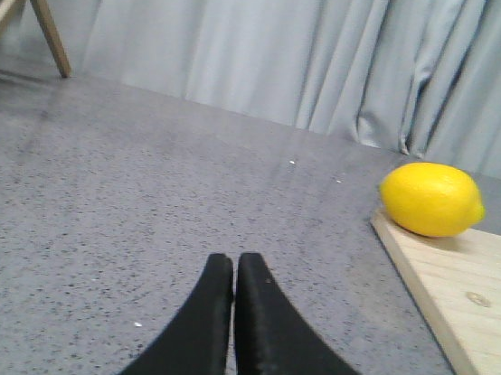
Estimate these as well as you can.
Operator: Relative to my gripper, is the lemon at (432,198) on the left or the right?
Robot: right
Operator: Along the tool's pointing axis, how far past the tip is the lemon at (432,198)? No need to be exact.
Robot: ~10 inches
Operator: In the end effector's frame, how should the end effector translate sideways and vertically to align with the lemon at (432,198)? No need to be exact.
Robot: 7 inches right; 4 inches down
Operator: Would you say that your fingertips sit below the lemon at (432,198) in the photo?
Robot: yes
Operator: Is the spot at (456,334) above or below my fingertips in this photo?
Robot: below
